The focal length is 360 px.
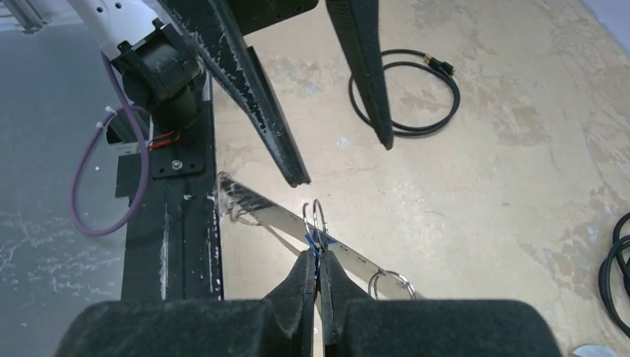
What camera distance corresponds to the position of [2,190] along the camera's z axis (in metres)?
0.473

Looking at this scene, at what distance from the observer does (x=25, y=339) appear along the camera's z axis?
383 millimetres

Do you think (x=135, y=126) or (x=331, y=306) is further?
(x=135, y=126)

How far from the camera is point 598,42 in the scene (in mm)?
617

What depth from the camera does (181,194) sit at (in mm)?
470

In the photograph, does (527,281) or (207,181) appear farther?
(207,181)

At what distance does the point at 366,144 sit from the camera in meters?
0.511

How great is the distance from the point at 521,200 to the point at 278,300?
473mm

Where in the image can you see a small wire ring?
(317, 218)

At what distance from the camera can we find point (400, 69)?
58.4cm

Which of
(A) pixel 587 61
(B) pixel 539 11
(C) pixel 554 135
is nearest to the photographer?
(C) pixel 554 135

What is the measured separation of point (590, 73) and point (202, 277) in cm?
67.9

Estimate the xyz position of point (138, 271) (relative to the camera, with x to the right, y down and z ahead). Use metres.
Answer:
(-0.206, 0.108, 0.418)

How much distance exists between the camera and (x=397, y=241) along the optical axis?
437 millimetres

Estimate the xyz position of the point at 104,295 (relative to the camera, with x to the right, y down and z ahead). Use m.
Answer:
(-0.238, 0.133, 0.404)

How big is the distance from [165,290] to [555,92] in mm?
635

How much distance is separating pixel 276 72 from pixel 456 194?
1.111 feet

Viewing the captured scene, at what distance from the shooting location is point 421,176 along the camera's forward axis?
0.483 m
